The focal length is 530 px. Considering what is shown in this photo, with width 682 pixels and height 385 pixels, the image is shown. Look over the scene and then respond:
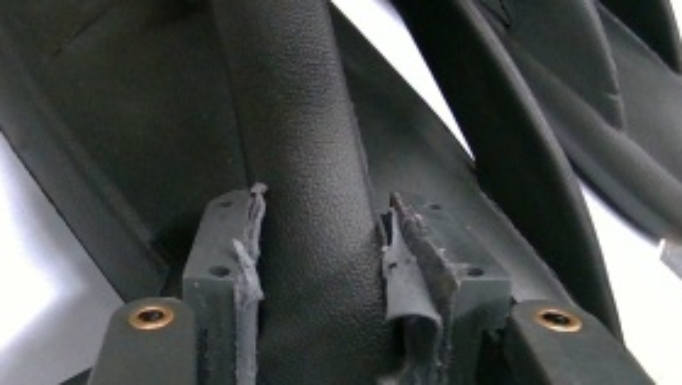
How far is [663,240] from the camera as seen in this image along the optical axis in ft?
0.744

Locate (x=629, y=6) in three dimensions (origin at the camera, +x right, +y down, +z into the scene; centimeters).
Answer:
(13.1, -8.6, 26.2)

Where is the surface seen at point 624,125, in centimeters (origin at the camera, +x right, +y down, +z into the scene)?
(10.5, -2.5, 21.2)

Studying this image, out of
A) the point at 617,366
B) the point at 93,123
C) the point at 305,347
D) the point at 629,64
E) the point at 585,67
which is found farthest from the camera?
the point at 629,64

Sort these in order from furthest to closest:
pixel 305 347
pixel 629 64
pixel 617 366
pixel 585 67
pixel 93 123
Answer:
pixel 629 64, pixel 585 67, pixel 93 123, pixel 305 347, pixel 617 366

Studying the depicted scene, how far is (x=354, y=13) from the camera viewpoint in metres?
0.226

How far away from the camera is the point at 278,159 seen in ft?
0.330

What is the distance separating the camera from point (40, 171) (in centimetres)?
12.1

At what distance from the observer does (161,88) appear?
0.524 ft

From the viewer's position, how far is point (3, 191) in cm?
12.4

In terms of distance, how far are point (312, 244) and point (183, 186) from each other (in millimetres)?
52

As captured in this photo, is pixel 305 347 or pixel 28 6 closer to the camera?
pixel 305 347

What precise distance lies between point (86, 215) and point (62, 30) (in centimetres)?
7.3

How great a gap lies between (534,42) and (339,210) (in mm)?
144

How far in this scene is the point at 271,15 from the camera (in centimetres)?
11.3

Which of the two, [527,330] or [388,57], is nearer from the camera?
[527,330]

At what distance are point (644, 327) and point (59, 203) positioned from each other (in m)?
0.198

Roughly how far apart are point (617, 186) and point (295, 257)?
0.165 m

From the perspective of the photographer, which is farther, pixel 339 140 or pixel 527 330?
pixel 339 140

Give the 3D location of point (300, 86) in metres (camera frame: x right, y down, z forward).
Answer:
(-0.008, -0.021, 0.108)

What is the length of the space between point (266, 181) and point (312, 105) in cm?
1.9

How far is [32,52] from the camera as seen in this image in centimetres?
12.9

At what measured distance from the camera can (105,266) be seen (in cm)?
10.9
